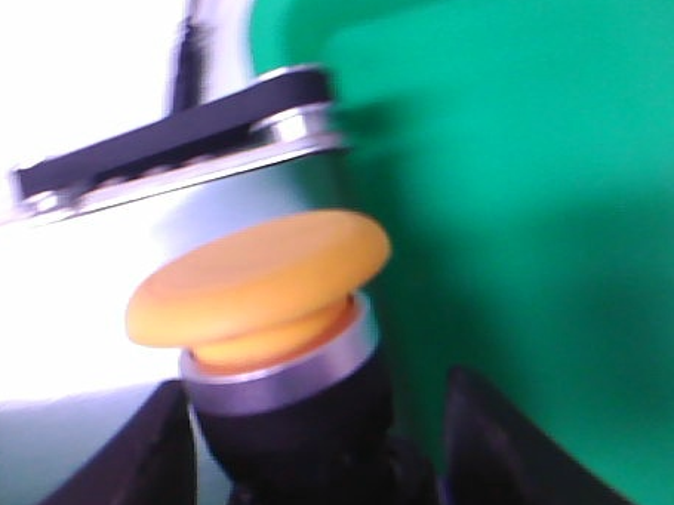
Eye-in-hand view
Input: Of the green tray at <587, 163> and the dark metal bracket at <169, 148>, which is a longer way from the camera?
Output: the green tray
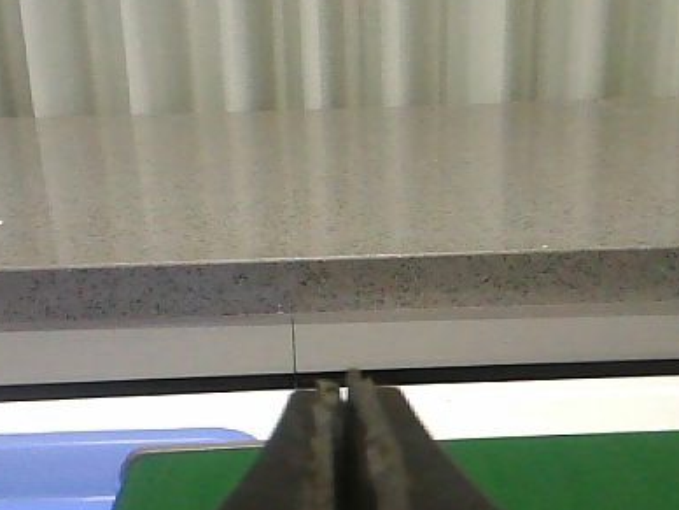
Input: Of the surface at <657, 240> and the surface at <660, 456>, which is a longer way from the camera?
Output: the surface at <657, 240>
